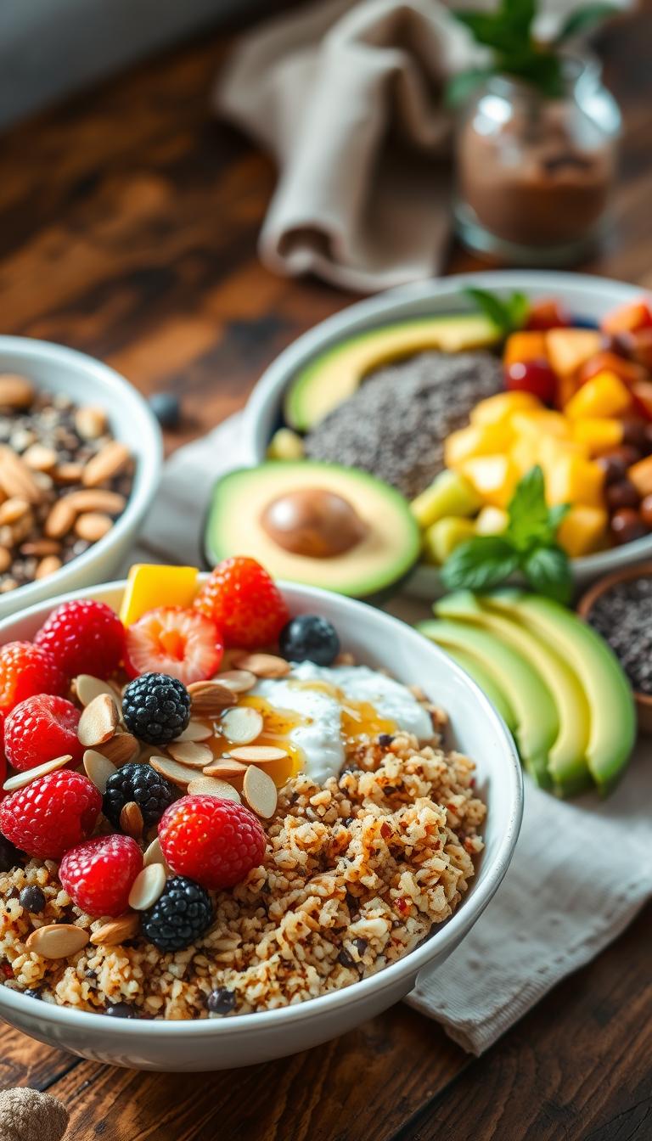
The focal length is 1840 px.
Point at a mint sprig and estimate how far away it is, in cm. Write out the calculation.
Position in the image: (516, 548)
Endpoints: (447, 589), (568, 510)
Size in pixels = √((568 − 447)² + (589 − 510)²) = 145 px
Physical size ≈ 5.2 cm
Distance = focal length × physical size ÷ size in pixels = 1840 × 5.2 ÷ 145 = 66.0 cm
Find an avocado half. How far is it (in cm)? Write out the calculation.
Position in the image: (334, 570)
Endpoints: (211, 506), (419, 547)
Size in pixels = √((419 − 211)² + (547 − 506)²) = 212 px
Physical size ≈ 7.8 cm
Distance = focal length × physical size ÷ size in pixels = 1840 × 7.8 ÷ 212 = 67.7 cm
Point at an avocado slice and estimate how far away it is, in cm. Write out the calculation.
Position in the image: (374, 354)
Endpoints: (285, 400), (482, 315)
Size in pixels = √((482 − 285)² + (400 − 315)²) = 215 px
Physical size ≈ 9.0 cm
Distance = focal length × physical size ÷ size in pixels = 1840 × 9.0 ÷ 215 = 77.0 cm
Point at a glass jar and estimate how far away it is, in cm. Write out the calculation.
Position in the image: (536, 166)
Endpoints: (508, 261), (570, 57)
Size in pixels = √((570 − 508)² + (261 − 57)²) = 213 px
Physical size ≈ 9.6 cm
Distance = focal length × physical size ÷ size in pixels = 1840 × 9.6 ÷ 213 = 82.9 cm
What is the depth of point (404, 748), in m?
0.575
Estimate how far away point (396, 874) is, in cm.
54.8
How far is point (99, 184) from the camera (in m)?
0.907
